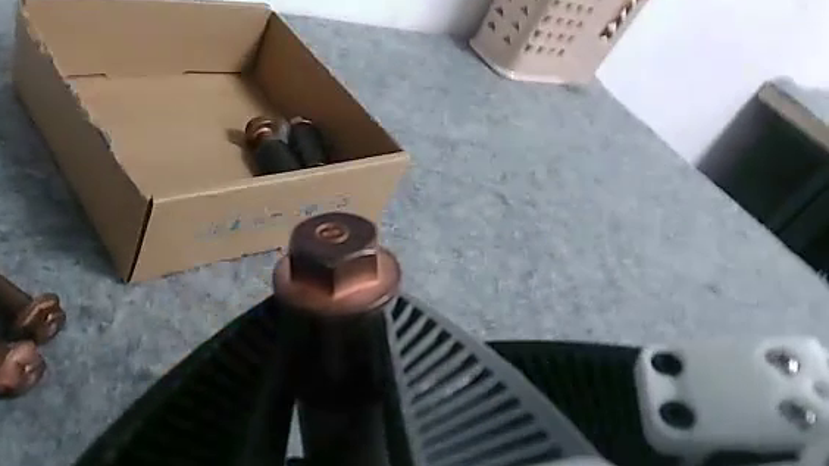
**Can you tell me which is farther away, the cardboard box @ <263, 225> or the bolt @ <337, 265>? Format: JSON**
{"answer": "cardboard box"}

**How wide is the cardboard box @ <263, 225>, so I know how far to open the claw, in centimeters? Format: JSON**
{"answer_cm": 16.8}

